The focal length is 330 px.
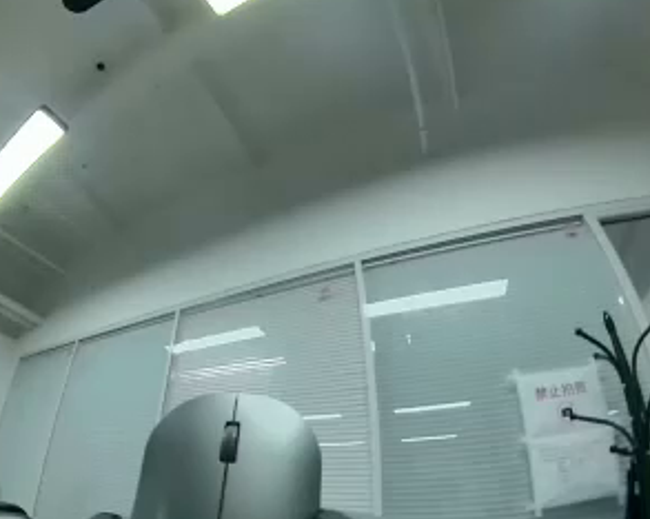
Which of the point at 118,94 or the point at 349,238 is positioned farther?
the point at 118,94

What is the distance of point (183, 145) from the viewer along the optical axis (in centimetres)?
227.6

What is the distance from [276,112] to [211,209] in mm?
783

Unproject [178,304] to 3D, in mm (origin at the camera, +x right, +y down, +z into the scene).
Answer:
(-852, 245, 1826)

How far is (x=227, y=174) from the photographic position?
2496 millimetres

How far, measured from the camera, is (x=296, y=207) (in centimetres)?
199.7

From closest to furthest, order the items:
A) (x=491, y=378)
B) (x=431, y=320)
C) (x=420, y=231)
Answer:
(x=491, y=378), (x=431, y=320), (x=420, y=231)

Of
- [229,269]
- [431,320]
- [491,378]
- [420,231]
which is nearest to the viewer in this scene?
[491,378]

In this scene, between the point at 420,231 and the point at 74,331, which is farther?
the point at 74,331

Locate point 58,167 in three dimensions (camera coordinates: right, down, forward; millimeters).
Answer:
(-2005, -874, 2141)

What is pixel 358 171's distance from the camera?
2.008 metres

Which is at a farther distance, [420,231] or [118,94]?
[118,94]

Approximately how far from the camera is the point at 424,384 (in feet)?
3.970

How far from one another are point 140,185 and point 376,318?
210.1 centimetres

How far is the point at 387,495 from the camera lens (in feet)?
3.249

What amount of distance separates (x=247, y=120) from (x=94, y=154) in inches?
46.33

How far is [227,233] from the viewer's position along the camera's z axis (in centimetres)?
206.4

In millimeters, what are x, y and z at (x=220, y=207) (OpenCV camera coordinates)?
(-693, -379, 2263)

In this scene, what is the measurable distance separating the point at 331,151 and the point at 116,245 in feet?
6.236

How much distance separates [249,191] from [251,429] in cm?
226.4

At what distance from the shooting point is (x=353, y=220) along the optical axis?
1.796 m

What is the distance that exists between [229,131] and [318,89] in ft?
2.112

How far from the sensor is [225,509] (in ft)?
0.220
